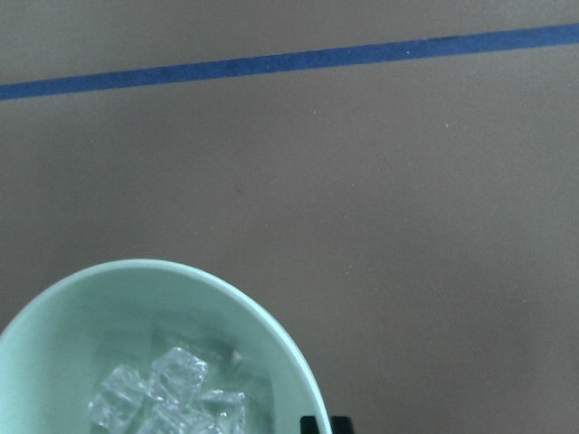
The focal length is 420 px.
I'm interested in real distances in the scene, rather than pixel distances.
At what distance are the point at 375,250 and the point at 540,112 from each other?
0.098 m

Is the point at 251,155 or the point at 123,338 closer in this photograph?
the point at 123,338

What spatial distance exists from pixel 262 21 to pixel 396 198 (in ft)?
0.394

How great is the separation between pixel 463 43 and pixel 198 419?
0.216 metres

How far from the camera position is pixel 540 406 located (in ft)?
0.569

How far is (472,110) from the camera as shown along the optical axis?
197mm

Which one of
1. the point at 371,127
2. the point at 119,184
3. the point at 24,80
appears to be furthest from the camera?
the point at 24,80

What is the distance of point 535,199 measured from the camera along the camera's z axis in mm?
186

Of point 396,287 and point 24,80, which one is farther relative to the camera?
point 24,80

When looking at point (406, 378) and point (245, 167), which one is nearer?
point (406, 378)

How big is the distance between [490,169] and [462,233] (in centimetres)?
3.2

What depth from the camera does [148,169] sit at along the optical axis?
0.741 ft

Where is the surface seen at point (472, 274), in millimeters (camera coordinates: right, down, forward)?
(81, 26, 186)

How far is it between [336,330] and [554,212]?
0.110 metres

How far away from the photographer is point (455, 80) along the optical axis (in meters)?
0.200

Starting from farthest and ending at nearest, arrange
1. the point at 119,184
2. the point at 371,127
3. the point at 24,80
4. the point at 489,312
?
the point at 24,80 → the point at 119,184 → the point at 371,127 → the point at 489,312

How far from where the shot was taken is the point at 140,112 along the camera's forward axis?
232 mm

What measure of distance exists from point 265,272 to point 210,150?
0.071 metres

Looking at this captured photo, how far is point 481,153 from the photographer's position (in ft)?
0.634

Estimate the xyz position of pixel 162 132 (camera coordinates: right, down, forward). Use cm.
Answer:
(-7.0, -4.5, 22.8)

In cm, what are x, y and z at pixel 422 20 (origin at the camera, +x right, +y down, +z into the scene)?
(6.5, -9.7, 20.8)

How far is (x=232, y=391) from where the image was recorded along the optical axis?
0.191 metres

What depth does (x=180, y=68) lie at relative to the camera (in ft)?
0.759
